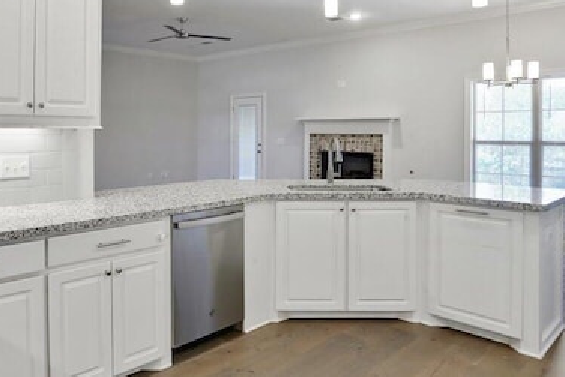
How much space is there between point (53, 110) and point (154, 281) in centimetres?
102

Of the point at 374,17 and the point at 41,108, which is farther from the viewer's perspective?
the point at 374,17

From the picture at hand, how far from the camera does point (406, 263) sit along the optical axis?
3572 mm

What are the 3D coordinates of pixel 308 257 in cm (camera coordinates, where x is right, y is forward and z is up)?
(16, 348, -44)

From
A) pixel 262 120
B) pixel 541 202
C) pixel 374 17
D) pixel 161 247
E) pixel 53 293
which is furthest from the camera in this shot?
pixel 262 120

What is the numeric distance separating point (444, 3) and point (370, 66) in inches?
65.7

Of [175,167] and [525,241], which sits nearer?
[525,241]

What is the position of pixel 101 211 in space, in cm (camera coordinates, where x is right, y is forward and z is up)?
(-89, 246, -11)

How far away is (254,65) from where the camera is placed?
9.20m

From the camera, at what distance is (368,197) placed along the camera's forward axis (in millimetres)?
3473

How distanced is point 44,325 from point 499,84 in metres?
6.11

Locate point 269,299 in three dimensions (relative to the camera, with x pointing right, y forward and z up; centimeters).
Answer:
(-10, 348, -72)

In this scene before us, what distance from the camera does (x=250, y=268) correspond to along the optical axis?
3.31 meters

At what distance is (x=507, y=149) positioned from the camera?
22.8 feet

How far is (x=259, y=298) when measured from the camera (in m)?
3.40

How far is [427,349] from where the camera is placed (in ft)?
10.6

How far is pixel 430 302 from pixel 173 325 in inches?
67.3

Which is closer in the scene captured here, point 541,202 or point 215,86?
point 541,202

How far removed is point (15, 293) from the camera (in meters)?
2.00

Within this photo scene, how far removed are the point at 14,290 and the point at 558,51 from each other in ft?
21.5

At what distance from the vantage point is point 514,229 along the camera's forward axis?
3178mm

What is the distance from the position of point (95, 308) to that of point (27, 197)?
0.78m

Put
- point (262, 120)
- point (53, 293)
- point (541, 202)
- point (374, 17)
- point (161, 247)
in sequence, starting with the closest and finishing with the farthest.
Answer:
point (53, 293) → point (161, 247) → point (541, 202) → point (374, 17) → point (262, 120)
